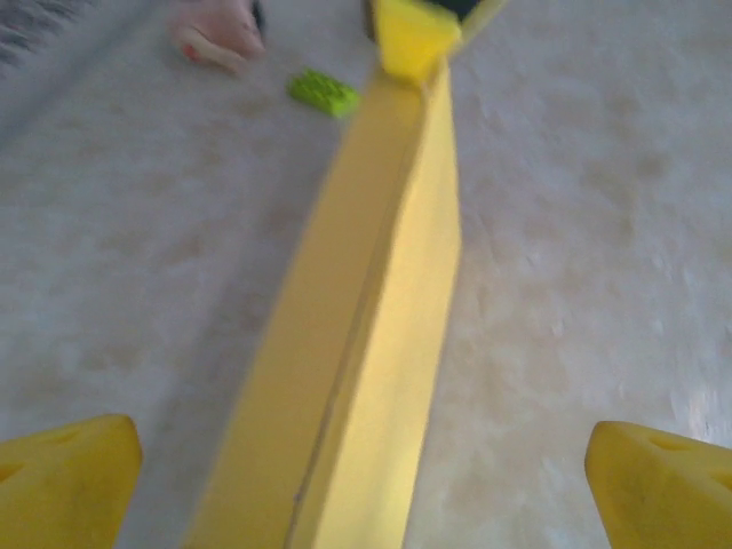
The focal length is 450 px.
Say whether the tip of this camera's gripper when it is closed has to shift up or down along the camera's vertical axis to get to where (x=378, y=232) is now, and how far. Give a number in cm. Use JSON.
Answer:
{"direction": "up", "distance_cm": 4.9}

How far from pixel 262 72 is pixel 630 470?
45.9 centimetres

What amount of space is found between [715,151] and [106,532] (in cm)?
41.0

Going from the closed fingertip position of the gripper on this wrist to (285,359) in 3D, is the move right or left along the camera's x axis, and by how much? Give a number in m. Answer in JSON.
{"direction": "left", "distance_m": 0.022}

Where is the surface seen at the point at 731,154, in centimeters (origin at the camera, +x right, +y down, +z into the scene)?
(26.6, -8.8, 31.7)

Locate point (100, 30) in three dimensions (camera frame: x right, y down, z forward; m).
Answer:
(-0.297, -0.285, 0.511)

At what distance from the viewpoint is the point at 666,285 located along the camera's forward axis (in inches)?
10.55

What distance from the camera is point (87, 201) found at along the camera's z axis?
0.369 meters

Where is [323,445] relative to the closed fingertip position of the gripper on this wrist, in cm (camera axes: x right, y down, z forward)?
(-1.0, 0.7, 1.7)

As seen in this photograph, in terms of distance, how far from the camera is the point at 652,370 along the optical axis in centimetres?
24.2

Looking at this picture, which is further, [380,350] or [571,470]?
[571,470]

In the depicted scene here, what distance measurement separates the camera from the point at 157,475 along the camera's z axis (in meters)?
0.242

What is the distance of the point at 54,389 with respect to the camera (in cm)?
27.7

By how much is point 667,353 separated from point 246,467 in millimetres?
239

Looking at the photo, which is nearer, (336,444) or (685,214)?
(336,444)

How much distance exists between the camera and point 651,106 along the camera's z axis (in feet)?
1.160

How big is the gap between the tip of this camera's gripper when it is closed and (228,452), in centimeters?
4.2

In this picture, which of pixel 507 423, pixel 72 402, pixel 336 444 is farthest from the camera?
pixel 72 402

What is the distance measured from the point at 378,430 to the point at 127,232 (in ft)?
0.933

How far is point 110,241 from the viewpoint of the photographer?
0.341 metres

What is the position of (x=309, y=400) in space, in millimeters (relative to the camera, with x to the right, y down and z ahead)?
(-13, 32, 119)

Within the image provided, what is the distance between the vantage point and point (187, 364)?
0.908 feet

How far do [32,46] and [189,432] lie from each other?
1.469ft

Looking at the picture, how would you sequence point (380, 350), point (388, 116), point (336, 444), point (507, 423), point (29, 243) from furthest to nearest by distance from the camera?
point (29, 243), point (507, 423), point (388, 116), point (380, 350), point (336, 444)

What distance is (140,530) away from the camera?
228 millimetres

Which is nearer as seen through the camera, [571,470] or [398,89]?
[398,89]

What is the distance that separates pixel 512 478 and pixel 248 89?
0.394 meters
